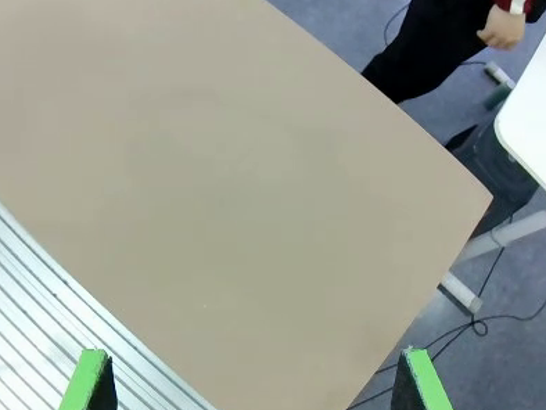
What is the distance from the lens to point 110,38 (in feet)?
2.71

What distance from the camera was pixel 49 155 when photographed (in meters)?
0.74

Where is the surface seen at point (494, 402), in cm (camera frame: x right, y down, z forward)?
(85.2, 73.4, 168.6)

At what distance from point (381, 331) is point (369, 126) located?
35.2 centimetres

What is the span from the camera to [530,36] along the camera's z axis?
7.535 feet

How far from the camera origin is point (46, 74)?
785 mm

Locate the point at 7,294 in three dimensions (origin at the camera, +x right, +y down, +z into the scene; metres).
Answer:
(-0.470, 0.156, 0.799)

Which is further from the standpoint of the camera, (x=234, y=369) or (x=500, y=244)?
(x=500, y=244)

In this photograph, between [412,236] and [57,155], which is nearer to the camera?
[57,155]

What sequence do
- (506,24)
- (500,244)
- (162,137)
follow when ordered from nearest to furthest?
(162,137)
(506,24)
(500,244)

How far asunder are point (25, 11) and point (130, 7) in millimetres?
202

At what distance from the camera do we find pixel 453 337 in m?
1.73

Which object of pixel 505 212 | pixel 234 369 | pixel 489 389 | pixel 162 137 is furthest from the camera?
pixel 489 389

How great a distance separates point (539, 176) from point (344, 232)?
0.47m

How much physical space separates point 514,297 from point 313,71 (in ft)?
4.68

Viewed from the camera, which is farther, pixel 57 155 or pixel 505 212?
pixel 505 212

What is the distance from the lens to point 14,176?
0.72 m

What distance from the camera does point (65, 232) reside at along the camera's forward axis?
0.72 metres

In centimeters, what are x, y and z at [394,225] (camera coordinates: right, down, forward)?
(20.2, 3.2, 82.4)

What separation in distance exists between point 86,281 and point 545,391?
184.2cm

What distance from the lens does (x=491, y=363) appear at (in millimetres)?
1729

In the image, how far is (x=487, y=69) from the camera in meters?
2.12

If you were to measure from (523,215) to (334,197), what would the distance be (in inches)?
56.28
